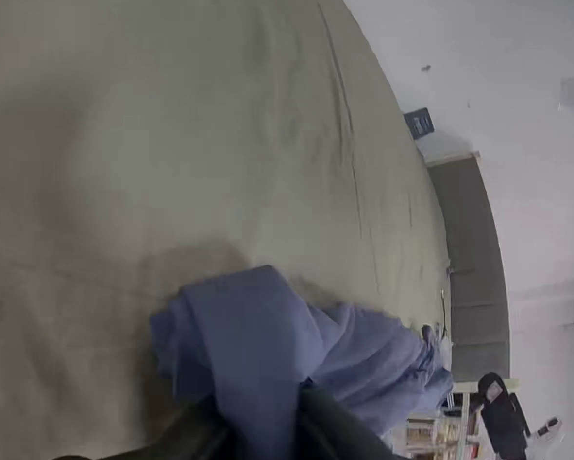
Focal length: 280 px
Input: the spot at [101, 267] or the spot at [192, 114] nearer to camera
Answer in a sentence.
Output: I'd say the spot at [101, 267].
Input: the spot at [66, 202] or the spot at [473, 296] nearer to camera
Answer in a sentence.
Output: I'd say the spot at [66, 202].
Input: the spot at [164, 90] or the spot at [250, 136] nearer to camera
Answer in a sentence.
Output: I'd say the spot at [164, 90].
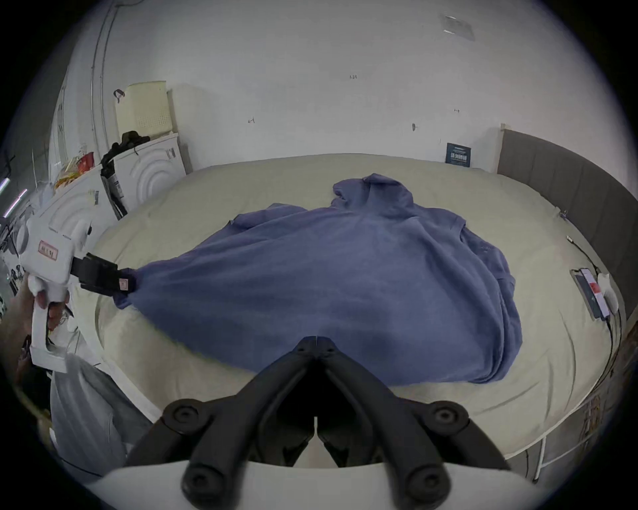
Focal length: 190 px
Input: the spot at [410, 229] or the spot at [302, 103] nearer to camera
Answer in a sentence.
Output: I'd say the spot at [410, 229].
Input: the spot at [298, 179] or the spot at [235, 125] nearer to camera
Answer in a sentence.
Output: I'd say the spot at [298, 179].
Input: the spot at [338, 365] or the spot at [301, 95] nearer to camera
Answer in a sentence.
Output: I'd say the spot at [338, 365].
